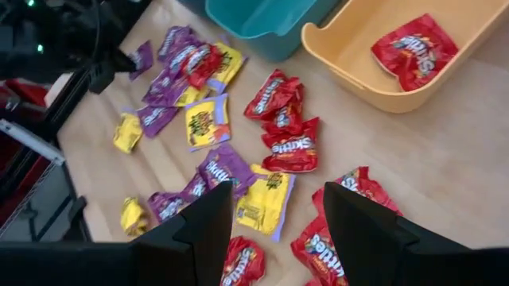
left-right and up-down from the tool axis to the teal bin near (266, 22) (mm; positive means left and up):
-8, 95
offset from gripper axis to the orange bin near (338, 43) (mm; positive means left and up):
-93, 62
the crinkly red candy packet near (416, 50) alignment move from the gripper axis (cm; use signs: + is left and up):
-16.2, 5.5
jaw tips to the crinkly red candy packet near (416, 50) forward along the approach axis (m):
0.194
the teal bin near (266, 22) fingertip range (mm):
368
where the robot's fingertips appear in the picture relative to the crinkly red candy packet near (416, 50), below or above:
below
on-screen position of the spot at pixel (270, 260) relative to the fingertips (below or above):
below
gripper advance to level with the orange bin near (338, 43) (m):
0.245
